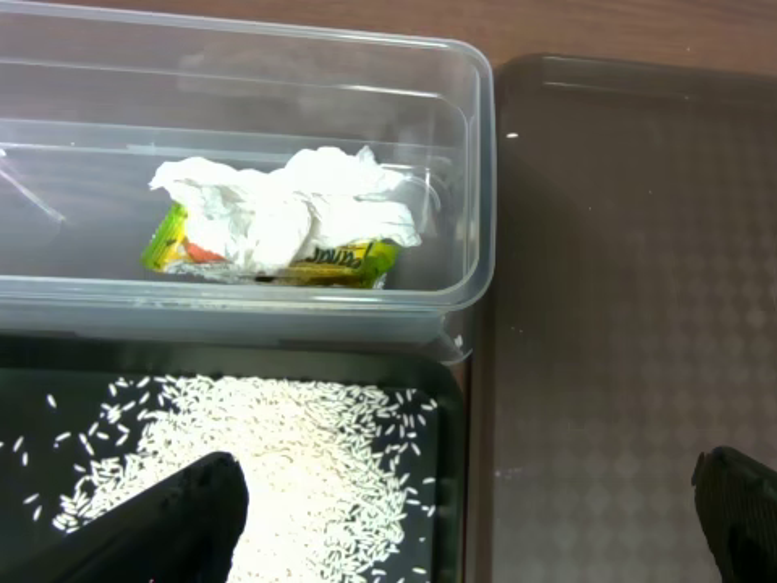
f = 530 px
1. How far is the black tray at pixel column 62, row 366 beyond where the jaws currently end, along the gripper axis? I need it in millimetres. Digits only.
154
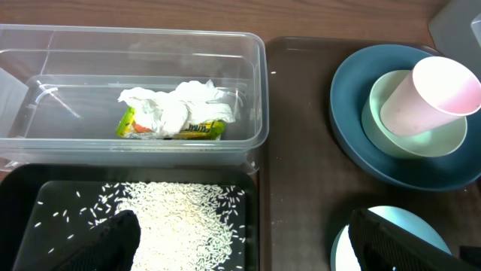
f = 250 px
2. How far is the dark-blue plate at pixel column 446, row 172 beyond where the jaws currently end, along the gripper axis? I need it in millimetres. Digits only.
172
